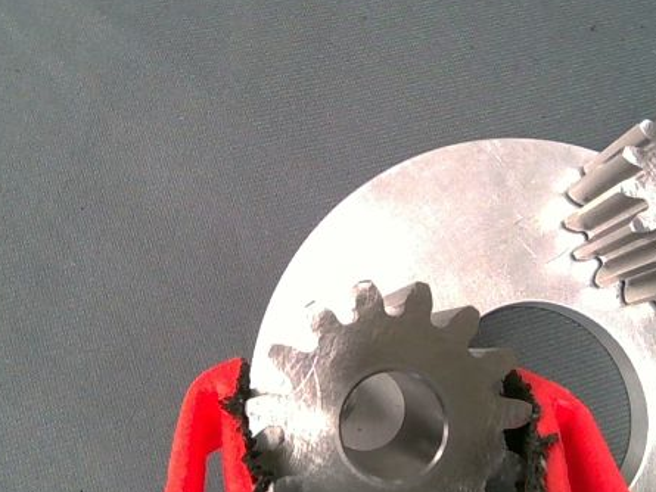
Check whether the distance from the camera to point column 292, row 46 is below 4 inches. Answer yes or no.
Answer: No
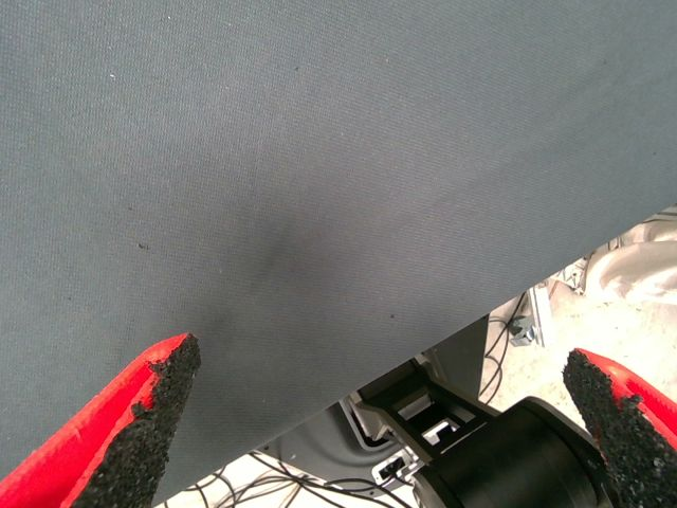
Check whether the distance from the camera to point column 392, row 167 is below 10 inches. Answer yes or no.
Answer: Yes
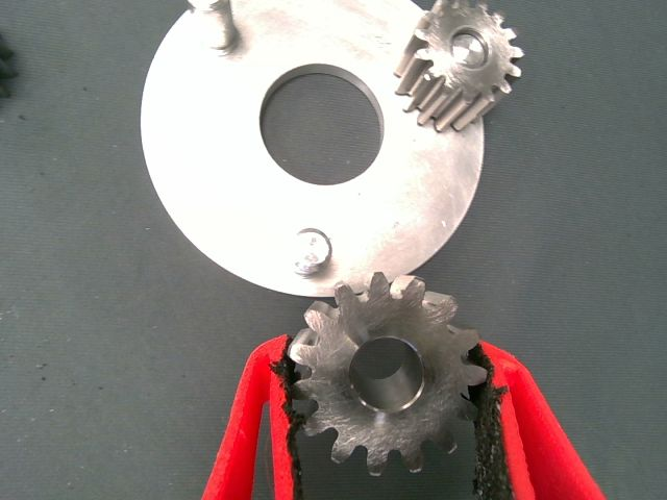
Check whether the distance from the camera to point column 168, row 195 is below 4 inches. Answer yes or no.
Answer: No
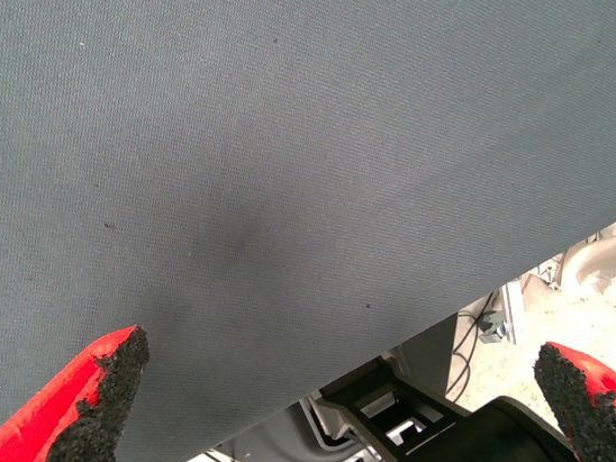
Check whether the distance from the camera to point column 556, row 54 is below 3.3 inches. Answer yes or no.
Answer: No
